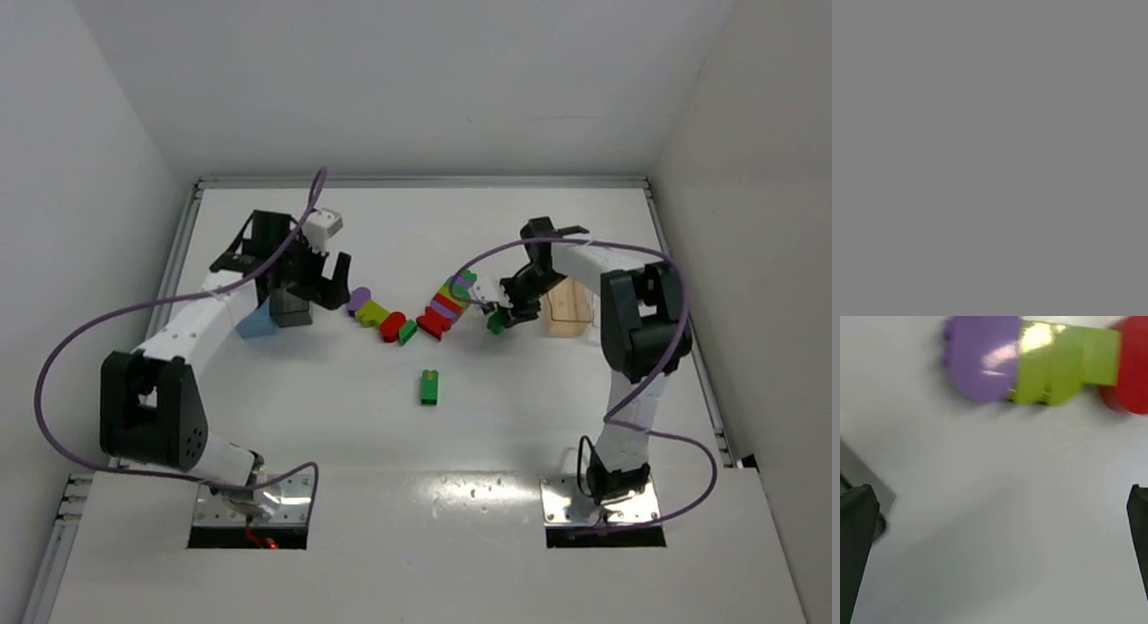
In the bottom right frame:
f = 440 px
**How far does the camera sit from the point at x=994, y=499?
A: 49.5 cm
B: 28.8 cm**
B: 28.8 cm

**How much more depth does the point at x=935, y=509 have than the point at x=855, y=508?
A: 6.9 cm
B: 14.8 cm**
B: 14.8 cm

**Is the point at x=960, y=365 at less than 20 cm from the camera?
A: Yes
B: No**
B: No

